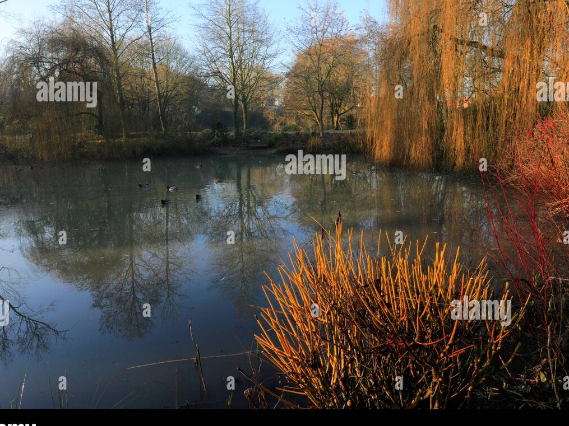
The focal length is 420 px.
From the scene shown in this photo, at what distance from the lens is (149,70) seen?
2650 cm

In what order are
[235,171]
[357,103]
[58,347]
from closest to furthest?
[58,347] < [235,171] < [357,103]

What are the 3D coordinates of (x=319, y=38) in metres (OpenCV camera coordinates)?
(2.04, -10.03, 23.77)

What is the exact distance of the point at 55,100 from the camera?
1799 centimetres

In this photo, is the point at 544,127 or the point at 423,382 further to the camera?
the point at 544,127

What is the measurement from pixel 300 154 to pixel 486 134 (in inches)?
414

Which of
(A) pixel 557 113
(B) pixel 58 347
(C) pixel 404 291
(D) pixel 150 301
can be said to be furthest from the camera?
(A) pixel 557 113

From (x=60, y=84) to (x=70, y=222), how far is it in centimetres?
1269

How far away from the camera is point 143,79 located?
25692 mm

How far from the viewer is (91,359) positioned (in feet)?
11.4

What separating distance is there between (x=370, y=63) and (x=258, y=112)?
66.3 ft

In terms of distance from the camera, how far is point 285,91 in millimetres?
29102

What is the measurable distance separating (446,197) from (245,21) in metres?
19.2

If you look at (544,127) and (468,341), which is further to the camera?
(544,127)

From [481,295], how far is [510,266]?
8.10 ft

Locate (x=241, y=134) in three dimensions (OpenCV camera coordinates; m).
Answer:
(-2.42, -4.57, 24.50)

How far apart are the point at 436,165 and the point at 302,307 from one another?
37.4ft

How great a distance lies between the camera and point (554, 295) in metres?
3.14

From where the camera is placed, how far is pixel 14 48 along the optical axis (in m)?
17.8

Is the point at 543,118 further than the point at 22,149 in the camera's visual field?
No

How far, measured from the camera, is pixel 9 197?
1136 cm

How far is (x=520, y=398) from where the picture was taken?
2270 millimetres

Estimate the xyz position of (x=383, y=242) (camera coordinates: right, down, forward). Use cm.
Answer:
(142, 42, 601)
